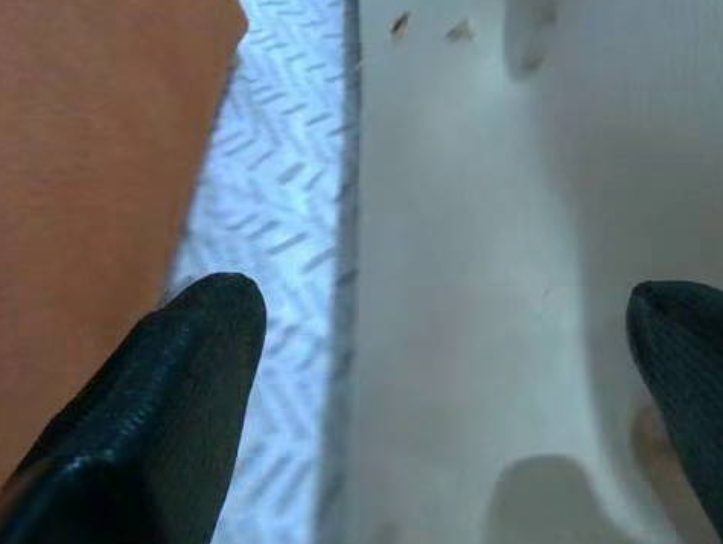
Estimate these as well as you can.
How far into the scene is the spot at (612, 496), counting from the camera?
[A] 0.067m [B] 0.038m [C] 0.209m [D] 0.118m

[D] 0.118m

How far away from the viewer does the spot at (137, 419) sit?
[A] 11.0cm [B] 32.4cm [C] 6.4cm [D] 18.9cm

[C] 6.4cm

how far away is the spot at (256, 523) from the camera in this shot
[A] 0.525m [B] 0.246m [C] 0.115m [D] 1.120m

[B] 0.246m

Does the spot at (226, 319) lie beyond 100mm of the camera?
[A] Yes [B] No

[B] No

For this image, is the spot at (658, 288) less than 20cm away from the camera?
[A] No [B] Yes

[B] Yes

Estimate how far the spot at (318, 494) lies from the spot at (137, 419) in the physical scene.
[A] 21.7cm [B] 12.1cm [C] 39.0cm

[A] 21.7cm

